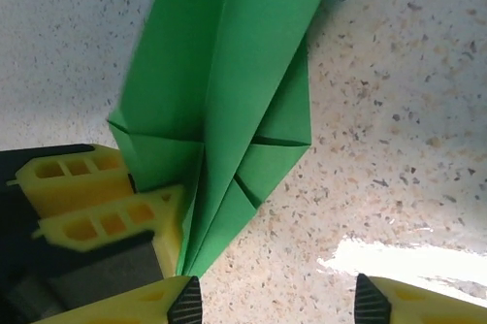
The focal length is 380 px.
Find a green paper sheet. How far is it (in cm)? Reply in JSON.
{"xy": [210, 117], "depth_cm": 15.7}
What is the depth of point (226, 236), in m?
0.182
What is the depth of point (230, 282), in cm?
19.4
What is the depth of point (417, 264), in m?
0.124
